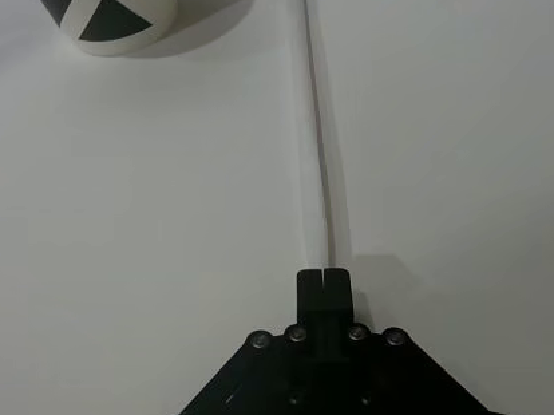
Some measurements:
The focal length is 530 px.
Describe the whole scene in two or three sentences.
A black gripper with visible screws reaches in from the bottom of the view over a plain, pale surface. A long, thin white strip or rod runs from the gripper's tip up to the top edge. In the top left corner, part of a rounded white object with dark angular patches can be seen.
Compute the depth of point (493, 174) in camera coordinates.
20.4 centimetres.
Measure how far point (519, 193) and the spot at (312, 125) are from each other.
8.8 centimetres.
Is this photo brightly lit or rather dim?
It is rather dim, with soft grey shadows on the pale surface.
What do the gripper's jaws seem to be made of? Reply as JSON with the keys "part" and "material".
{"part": "gripper jaws", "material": "black plastic"}
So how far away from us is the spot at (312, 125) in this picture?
22.8 centimetres.
